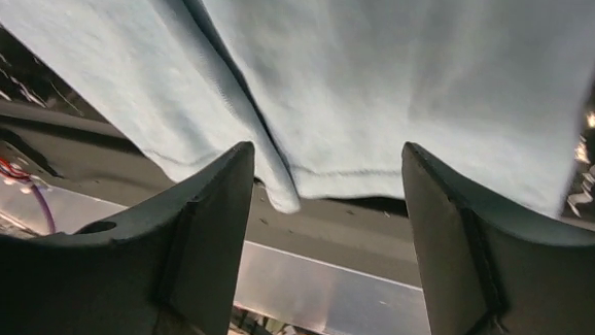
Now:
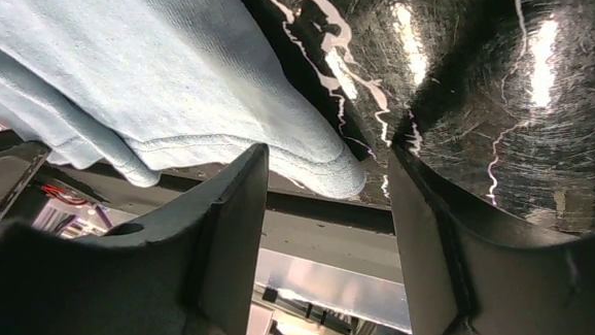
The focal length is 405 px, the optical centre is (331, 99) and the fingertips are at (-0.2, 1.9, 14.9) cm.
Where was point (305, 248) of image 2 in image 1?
[306, 240]
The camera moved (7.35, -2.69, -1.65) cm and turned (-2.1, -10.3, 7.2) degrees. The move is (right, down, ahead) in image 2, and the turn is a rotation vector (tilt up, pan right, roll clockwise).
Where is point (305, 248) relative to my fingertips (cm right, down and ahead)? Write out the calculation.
Match in image 1: (306, 240)
Lens distortion: small
Without the rotation = (306, 240) rotated by (2.1, 10.3, -7.2) degrees = (396, 222)
Disparity in x = 396 - 305 = 91 px
Pixels from centre = 396 - 331 = 65 px
Depth = (focal length * move right - pixels from centre * move ahead) / disparity = (405 * 7.35 - 65 * (-1.65)) / 91 = (2976.75 - (-107.25)) / 91 = 3084 / 91 = 33.9 cm
Right of the camera = (x - centre x) * depth / focal length = (305 - 331) * 33.9 / 405 = -2.2 cm
Down from the camera = (y - centre y) * depth / focal length = (248 - 99) * 33.9 / 405 = 12.5 cm
From the fingertips = (right, down, depth) - fingertips = (-2.2, 12.5, 33.9) - (-0.2, 1.9, 14.9) = (-2.0, 10.6, 19.0) cm
Would the fingertips close on that exact spot? no
